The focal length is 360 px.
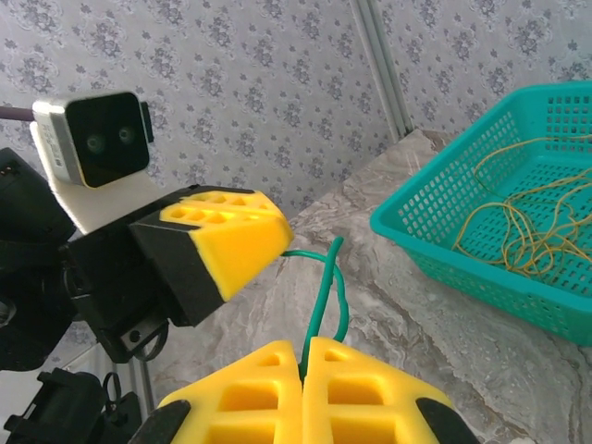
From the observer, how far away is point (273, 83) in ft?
2.305

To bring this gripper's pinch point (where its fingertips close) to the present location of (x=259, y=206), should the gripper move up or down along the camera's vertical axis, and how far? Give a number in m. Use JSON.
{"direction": "up", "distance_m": 0.043}

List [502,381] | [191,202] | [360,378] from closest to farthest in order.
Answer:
[360,378]
[191,202]
[502,381]

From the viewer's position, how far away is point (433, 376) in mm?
363

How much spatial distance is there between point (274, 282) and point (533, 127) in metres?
0.462

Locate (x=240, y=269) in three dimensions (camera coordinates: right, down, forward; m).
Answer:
(-0.024, 0.020, 0.156)

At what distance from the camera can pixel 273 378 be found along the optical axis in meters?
0.071

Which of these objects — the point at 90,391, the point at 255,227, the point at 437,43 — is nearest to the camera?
the point at 255,227

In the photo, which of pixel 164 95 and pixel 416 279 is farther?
pixel 164 95

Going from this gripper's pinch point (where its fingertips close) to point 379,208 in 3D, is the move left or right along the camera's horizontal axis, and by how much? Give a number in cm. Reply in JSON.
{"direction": "right", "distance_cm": 10.0}

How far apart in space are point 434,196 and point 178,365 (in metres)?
0.440

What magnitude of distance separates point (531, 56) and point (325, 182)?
43.8 cm

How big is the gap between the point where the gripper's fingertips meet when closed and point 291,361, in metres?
0.015

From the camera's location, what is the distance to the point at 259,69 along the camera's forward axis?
2.238 feet

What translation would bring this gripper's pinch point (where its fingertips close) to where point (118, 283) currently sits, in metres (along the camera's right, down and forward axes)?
(-0.087, -0.006, 0.080)

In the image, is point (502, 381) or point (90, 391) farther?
point (90, 391)

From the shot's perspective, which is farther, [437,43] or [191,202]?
[437,43]

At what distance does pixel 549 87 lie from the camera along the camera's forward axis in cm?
50.1

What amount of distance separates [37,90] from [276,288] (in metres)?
0.471

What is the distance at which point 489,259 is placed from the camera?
1.449 ft

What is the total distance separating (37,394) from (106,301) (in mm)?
293

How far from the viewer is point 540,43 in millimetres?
513

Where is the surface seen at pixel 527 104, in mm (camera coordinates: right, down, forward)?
(338, -172, 524)

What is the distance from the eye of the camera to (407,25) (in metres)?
0.689

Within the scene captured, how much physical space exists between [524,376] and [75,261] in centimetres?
37.2

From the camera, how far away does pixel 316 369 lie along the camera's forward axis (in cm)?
7.4

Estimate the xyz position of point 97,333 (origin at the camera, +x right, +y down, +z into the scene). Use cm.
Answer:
(-9.7, 5.4, 17.3)
